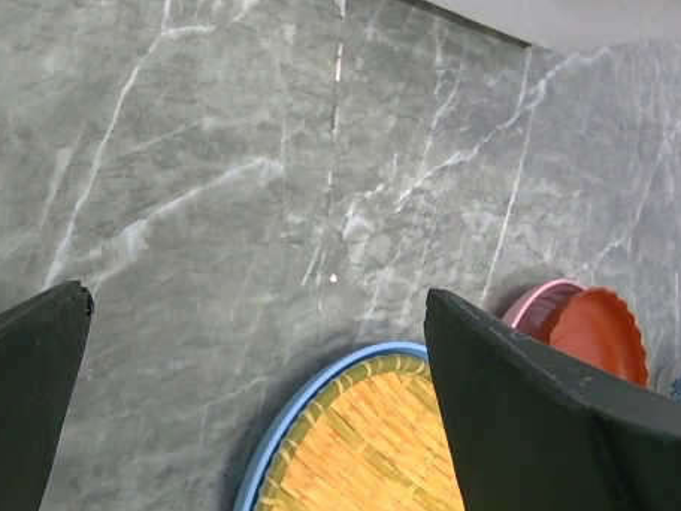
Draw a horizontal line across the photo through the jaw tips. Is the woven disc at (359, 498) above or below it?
below

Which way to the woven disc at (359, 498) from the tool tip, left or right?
right

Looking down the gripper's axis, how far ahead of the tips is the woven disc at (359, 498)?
0.8 cm

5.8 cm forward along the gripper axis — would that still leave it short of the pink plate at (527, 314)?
yes

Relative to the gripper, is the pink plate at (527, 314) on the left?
no

